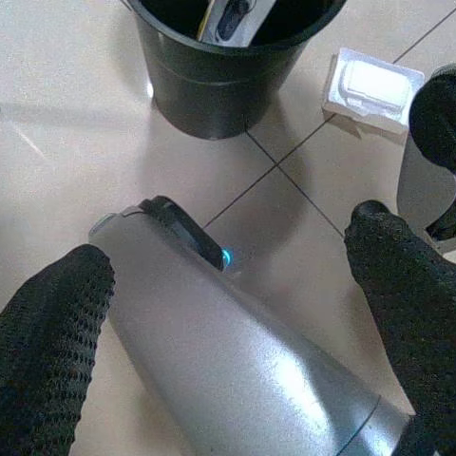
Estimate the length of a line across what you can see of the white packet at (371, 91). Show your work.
Physical size ≈ 11.4 cm
Edge pixels: (361, 123), (381, 60)
Size in pixels = sqrt((381 - 361)^2 + (123 - 60)^2) = 66 px
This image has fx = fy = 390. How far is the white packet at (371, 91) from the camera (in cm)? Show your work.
Distance = focal length * physical size / size in pixels = 390 * 11.4 / 66 = 67.4 cm
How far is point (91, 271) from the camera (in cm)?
8.9
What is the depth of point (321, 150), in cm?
62.9
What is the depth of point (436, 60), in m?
0.66
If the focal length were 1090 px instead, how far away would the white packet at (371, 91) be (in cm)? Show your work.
Distance = focal length * physical size / size in pixels = 1090 * 11.4 / 66 = 188.3 cm
